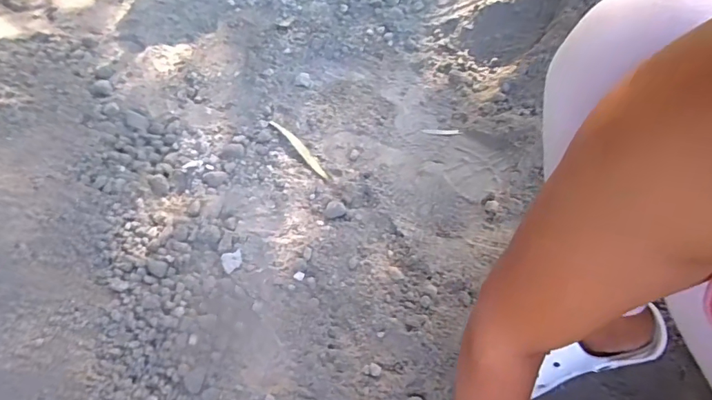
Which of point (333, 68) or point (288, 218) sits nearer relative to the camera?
point (288, 218)

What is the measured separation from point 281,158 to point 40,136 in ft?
1.252

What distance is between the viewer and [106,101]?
0.838 m

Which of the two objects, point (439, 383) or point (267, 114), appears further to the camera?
point (267, 114)

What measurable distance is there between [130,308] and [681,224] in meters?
0.633

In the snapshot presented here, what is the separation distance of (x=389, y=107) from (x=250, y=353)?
502 millimetres

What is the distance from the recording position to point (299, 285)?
26.61 inches

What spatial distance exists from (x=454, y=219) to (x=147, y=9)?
2.755 feet

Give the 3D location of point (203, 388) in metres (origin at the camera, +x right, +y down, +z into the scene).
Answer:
(-0.197, 0.244, 0.599)

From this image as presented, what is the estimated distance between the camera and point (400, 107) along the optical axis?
2.886ft

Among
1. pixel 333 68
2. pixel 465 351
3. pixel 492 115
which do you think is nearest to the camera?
pixel 465 351

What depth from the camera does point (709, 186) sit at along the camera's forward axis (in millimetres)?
191

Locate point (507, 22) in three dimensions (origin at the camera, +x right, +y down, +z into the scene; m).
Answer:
(0.299, -0.351, 0.915)

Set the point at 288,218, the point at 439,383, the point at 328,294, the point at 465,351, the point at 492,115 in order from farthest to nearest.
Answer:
the point at 492,115 → the point at 288,218 → the point at 328,294 → the point at 439,383 → the point at 465,351

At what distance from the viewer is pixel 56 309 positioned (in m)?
0.594

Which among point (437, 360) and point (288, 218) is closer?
point (437, 360)

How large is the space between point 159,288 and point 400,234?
0.361 metres

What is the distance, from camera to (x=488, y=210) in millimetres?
722

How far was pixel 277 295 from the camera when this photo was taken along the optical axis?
2.200 ft

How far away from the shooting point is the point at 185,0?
42.01 inches

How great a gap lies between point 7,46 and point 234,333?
731 mm

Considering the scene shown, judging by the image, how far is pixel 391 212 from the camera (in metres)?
0.738

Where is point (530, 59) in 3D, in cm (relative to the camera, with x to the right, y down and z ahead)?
(31.3, -25.2, 83.2)
